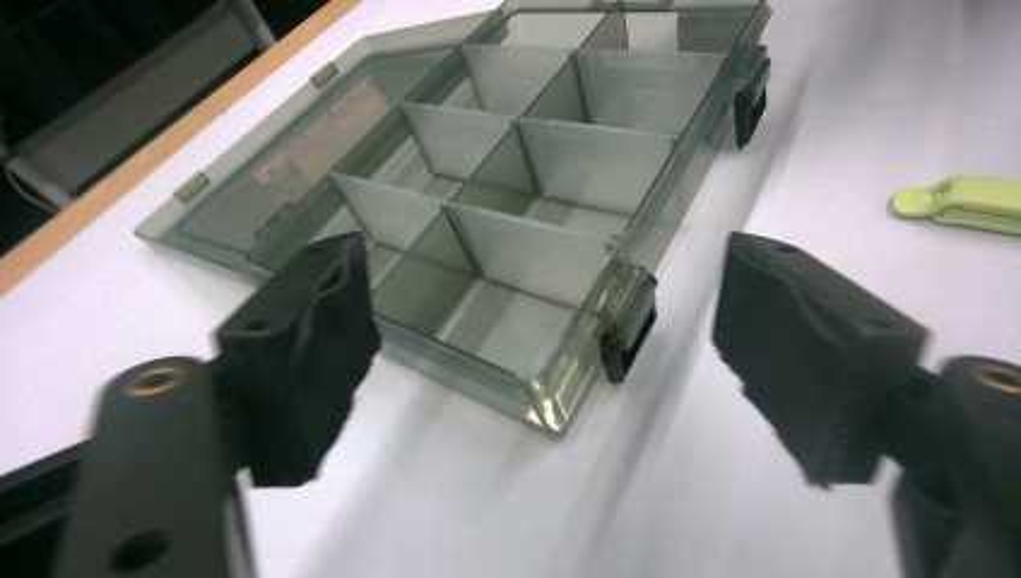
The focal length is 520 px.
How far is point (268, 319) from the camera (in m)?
0.076
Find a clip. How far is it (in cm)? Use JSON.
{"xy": [962, 203], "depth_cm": 16.4}
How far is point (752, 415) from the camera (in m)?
0.151
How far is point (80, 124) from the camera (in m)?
1.366
